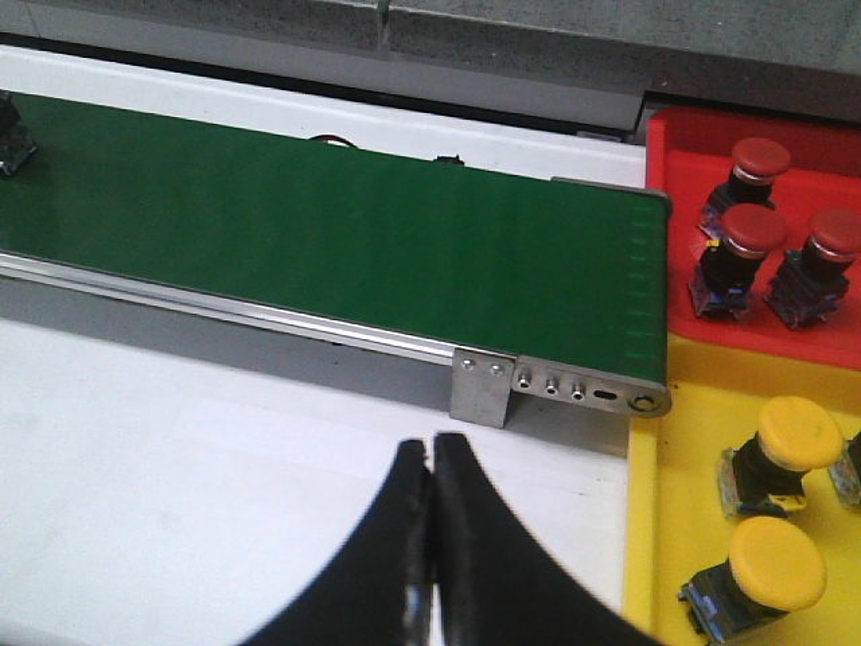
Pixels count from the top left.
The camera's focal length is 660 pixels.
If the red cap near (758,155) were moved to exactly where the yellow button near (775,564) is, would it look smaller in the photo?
No
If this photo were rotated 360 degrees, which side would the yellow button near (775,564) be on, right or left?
Right
